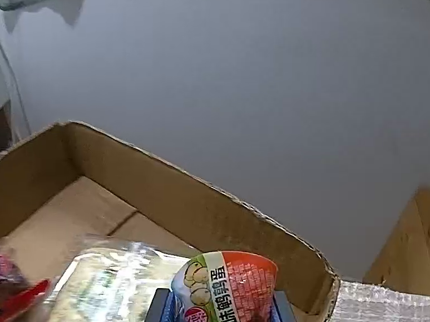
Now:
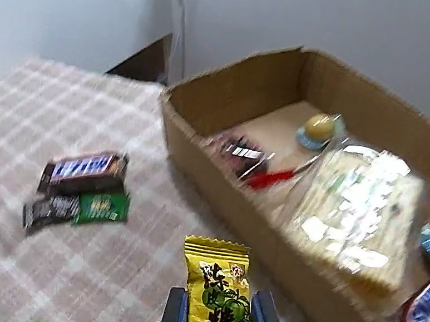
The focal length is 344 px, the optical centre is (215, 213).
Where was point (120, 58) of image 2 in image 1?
out of view
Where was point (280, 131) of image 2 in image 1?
[53, 227]
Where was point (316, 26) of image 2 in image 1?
[136, 59]
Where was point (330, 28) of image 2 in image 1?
[150, 57]
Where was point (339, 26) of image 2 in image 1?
[158, 53]
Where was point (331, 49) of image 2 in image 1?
[157, 79]
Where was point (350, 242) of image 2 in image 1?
out of view
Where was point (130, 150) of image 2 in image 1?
out of view
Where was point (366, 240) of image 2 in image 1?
out of view
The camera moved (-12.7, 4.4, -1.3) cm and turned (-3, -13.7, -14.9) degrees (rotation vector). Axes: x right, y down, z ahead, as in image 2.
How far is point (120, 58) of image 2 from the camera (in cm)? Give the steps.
Match in image 1: out of view, so can't triangulate
Depth by eye ≈ 67.7 cm
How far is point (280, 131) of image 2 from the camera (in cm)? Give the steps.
Match in image 1: (53, 227)
Lens distortion: too large to triangulate
Depth by eye ≈ 30.9 cm
